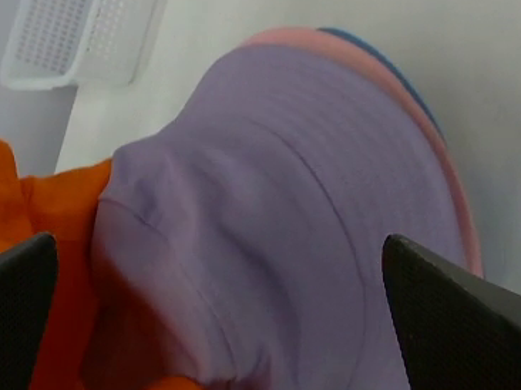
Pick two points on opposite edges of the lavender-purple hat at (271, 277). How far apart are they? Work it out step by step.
Physical size ~ 15.6 cm
Opposite edges: (186, 375), (416, 113)
Size in pixels = sqrt((416 - 186)**2 + (375 - 113)**2) = 349 px
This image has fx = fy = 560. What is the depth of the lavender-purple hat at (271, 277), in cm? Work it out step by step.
Distance from the camera = focal length * physical size / size in pixels = 560 * 15.6 / 349 = 25.0 cm
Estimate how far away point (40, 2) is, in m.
0.89
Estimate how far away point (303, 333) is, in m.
0.25
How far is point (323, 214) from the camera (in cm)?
25.8
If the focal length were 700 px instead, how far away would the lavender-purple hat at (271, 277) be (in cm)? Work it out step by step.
Distance from the camera = focal length * physical size / size in pixels = 700 * 15.6 / 349 = 31.3 cm
